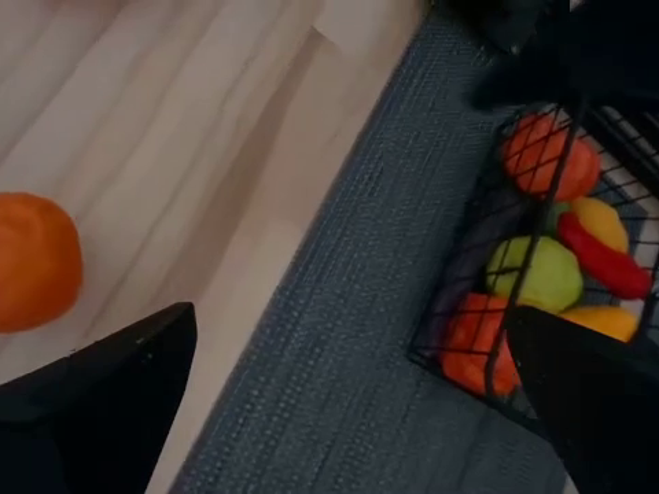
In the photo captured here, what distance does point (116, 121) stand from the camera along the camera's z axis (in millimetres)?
292

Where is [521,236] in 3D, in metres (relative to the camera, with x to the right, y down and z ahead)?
(0.161, -0.009, 0.377)

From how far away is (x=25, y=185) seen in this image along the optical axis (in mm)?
266

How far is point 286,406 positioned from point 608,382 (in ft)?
0.909

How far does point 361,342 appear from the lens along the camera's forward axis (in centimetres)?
35.6

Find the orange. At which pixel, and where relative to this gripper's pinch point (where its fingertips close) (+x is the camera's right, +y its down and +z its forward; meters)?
(4,261), offset (-0.160, -0.014, 0.094)

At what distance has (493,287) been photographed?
1.216 ft

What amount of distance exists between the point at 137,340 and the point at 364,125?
1.061ft

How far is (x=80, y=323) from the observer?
0.273 m

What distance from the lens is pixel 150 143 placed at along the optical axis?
30.0 centimetres

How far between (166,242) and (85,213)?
2.07 inches

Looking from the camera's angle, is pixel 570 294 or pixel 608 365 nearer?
pixel 608 365

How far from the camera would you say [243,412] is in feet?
1.023

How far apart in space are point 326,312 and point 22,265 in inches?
8.01

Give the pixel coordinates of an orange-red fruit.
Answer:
[552,155]

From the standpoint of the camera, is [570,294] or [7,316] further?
[570,294]

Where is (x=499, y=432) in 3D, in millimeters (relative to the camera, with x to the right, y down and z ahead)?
(156, 172, 410)

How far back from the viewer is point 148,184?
0.976 feet
